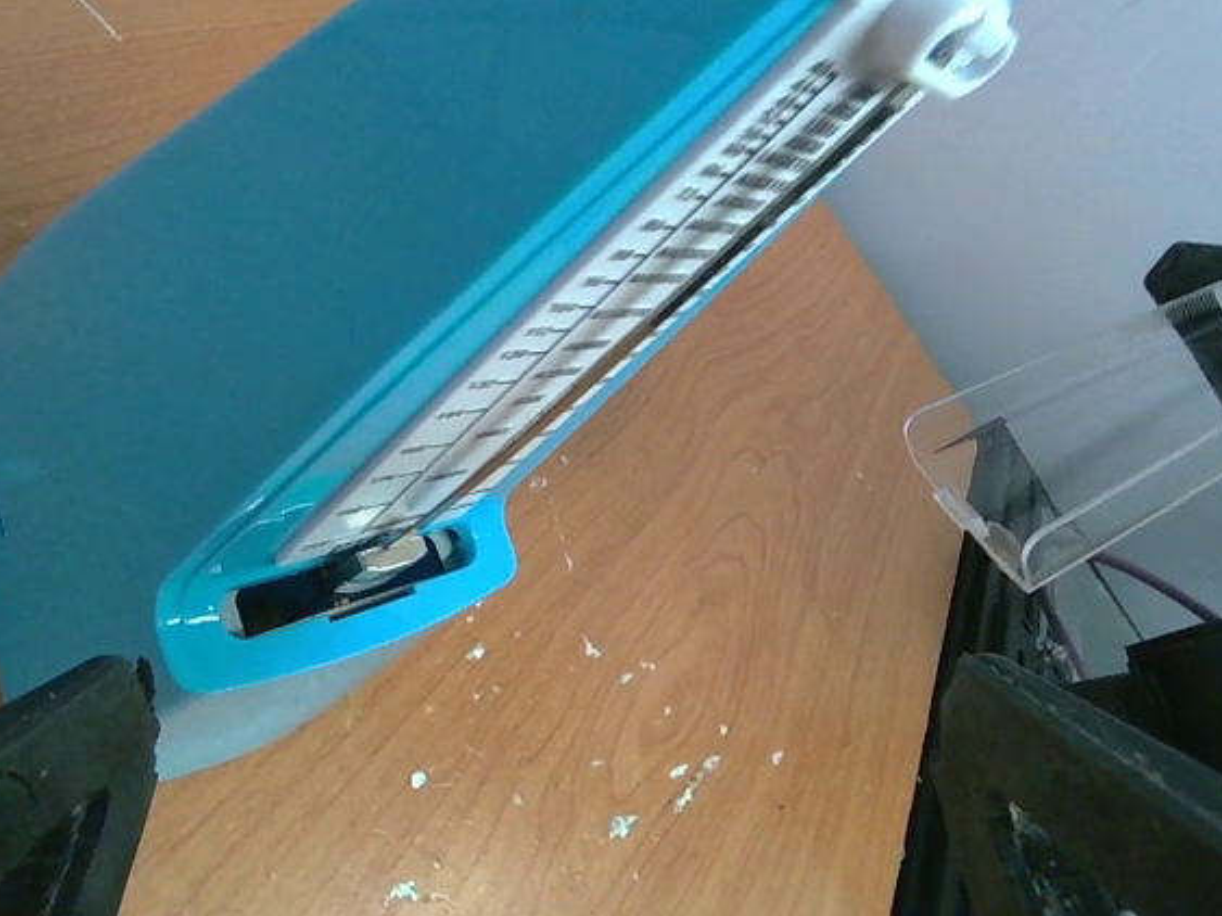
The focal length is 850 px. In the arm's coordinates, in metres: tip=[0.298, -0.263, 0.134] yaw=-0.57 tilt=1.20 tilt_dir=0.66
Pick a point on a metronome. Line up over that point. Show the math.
Metronome: pixel (430, 289)
Spot straight below the gripper: (136, 848)
Gap right in the picture ≈ -0.026 m (measured in the arm's xy plane; from this camera angle, the point appears right of the landing spot)
Gap up in the picture ≈ 0.040 m
Picture right, in the arm's axes = (cos(yaw), sin(yaw)) = (cos(-0.57), sin(-0.57)) = (0.842, -0.540)
Picture up, in the arm's axes = (-sin(yaw), cos(yaw)) = (0.540, 0.842)
Move = gap right × picture right + gap up × picture up = -0.026 × (0.842, -0.540) + 0.040 × (0.540, 0.842) = (0.000, 0.048) m
New position = tip + move = (0.298, -0.263) + (0.000, 0.048) = (0.298, -0.215) m
Length of the move = √(0.000² + 0.048²) = 0.048 m
Lined up to begin with (within 0.02 m)? 0.048 ≥ 0.02, so no
